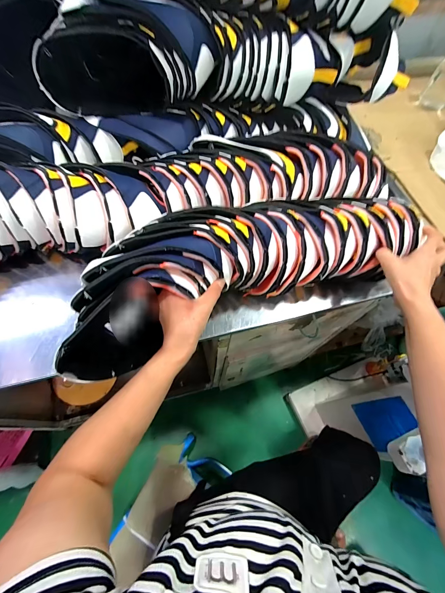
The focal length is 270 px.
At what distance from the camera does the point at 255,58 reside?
46.5 cm

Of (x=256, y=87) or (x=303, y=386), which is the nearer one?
(x=256, y=87)

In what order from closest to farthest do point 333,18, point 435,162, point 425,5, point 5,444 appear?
point 333,18
point 435,162
point 425,5
point 5,444

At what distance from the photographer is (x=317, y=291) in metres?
0.553

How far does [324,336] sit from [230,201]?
50.4 cm

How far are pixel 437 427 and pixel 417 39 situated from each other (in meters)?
1.206

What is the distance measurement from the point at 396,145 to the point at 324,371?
94.2 centimetres

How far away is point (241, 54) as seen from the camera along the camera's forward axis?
463 millimetres

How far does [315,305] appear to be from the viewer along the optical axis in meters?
0.510

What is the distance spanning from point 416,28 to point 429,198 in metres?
0.703

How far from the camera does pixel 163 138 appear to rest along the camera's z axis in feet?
1.697

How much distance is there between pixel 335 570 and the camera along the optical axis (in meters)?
0.220

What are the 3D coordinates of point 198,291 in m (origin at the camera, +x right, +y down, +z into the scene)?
(-0.034, -0.007, 0.376)

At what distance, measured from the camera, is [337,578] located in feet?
0.698

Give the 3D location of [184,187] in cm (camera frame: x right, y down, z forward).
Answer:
(-6.5, -18.5, 45.1)

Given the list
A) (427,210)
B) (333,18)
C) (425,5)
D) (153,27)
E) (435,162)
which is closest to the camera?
(153,27)

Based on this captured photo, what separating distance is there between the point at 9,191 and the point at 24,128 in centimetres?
15.5

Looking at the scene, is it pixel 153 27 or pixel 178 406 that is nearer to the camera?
pixel 153 27

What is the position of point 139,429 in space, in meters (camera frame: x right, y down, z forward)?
(-0.106, 0.169, 0.338)

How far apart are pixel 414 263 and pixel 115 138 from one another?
578 mm

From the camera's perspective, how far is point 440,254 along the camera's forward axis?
40.3 cm

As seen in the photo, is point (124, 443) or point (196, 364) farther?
point (196, 364)

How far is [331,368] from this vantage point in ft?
4.177
